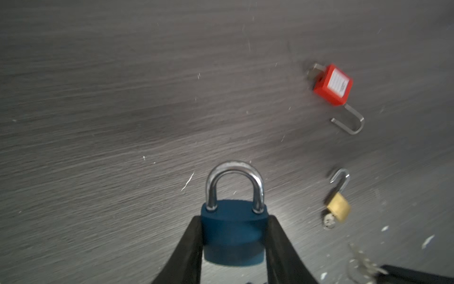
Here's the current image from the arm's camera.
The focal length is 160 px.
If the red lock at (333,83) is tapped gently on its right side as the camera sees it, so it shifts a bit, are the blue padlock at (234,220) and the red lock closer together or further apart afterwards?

Closer together

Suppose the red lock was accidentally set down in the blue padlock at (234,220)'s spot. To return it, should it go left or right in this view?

Right

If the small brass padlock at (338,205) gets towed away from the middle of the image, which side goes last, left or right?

Left

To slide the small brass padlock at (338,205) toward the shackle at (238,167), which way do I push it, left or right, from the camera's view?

Left

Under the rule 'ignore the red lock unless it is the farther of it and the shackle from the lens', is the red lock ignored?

No

